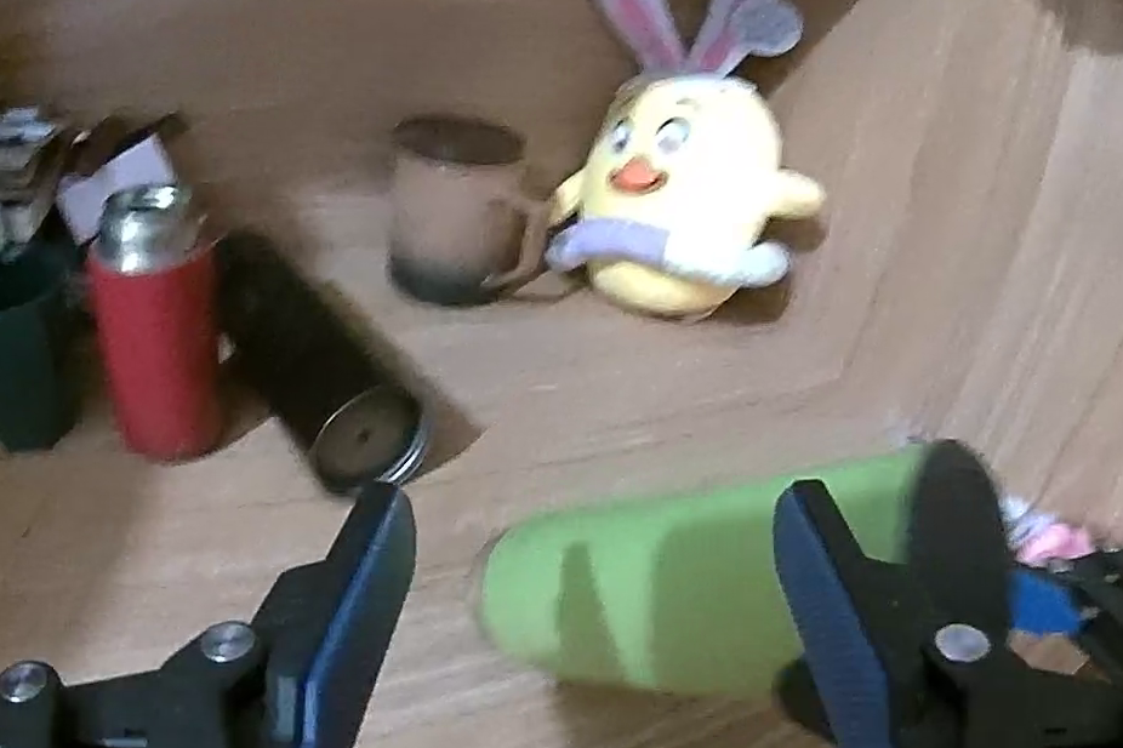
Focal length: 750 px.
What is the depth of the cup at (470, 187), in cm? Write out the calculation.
Physical size ≈ 13.3 cm
Endpoints: (466, 304), (473, 117)
Apparent size = √((473 - 466)² + (304 - 117)²) = 187 px
Distance = focal length · physical size / apparent size = 750 · 13.3 / 187 = 53.3 cm
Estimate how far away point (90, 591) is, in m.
0.242
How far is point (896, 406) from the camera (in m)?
0.485
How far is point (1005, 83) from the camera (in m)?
0.384
